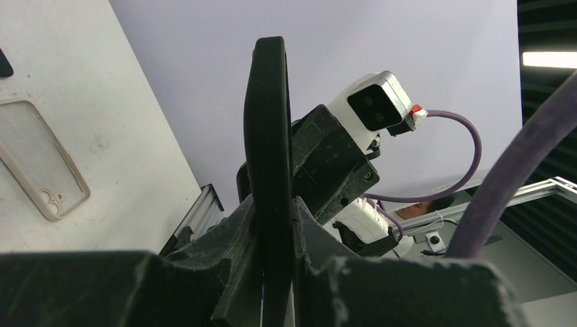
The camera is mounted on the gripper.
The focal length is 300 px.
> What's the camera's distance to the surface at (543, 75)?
204.9cm.
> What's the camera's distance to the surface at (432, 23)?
71.7cm.
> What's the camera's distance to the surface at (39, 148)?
37.5cm.
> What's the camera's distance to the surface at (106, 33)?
59.0cm.
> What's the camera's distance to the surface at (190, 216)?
68.6cm.
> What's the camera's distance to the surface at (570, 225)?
230.9cm.
